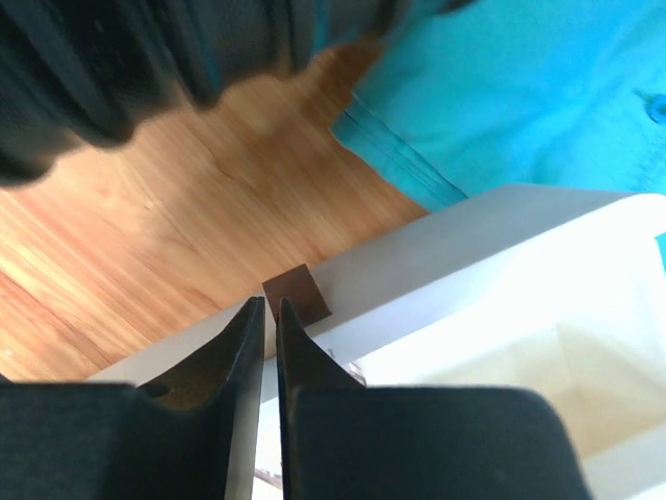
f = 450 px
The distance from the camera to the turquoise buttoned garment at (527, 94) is 26.2cm.
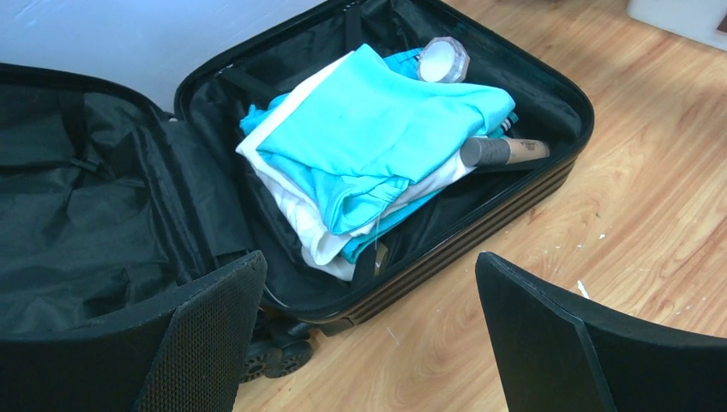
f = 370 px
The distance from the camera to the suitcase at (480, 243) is 38.2cm.
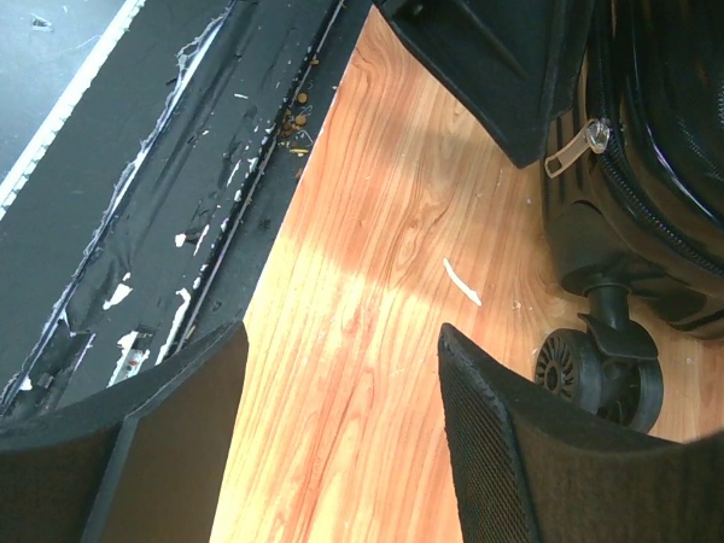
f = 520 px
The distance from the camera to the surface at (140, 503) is 7.9cm.
